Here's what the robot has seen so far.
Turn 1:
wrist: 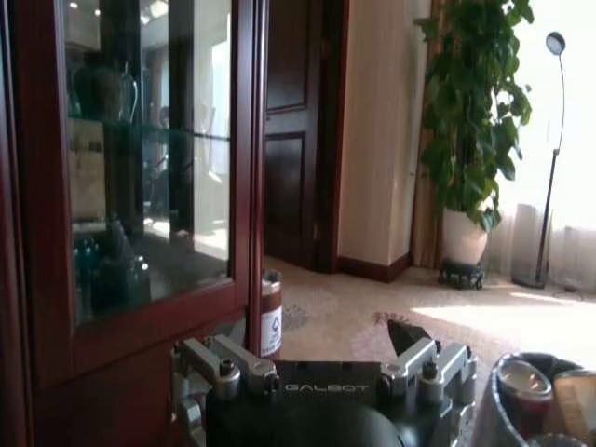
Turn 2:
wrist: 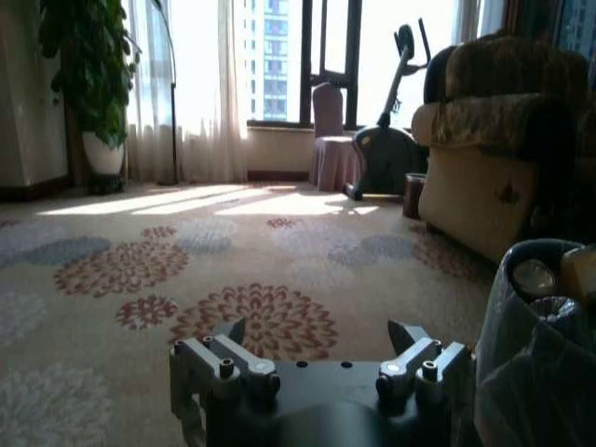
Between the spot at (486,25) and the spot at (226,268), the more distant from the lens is the spot at (486,25).
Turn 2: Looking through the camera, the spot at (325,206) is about 2.71 meters away.
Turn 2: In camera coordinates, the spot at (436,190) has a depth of 2.03 meters.
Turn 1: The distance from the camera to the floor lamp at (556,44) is 2.15 meters.
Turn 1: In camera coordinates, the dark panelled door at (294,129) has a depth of 2.44 meters.
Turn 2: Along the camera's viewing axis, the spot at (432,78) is 2.03 meters out.
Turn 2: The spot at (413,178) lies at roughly 2.41 meters from the camera.
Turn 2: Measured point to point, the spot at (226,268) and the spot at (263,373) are 1.40 meters apart.
